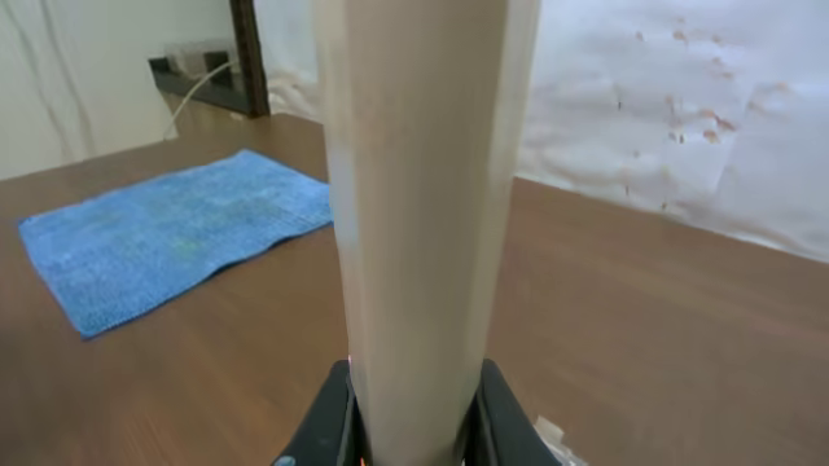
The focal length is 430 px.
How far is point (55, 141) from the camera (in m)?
1.338
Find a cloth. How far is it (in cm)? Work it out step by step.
Position in the image: (124, 247)
Endpoints: (47, 283), (300, 173)
Size in the image = √((300 − 47)² + (283 − 173)²) = 276 px
Actual size ≈ 30.5 cm
Distance = focal length × actual size / size in the image = 430 × 30.5 / 276 = 47.5 cm
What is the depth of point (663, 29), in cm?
40.7
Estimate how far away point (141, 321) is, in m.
0.350
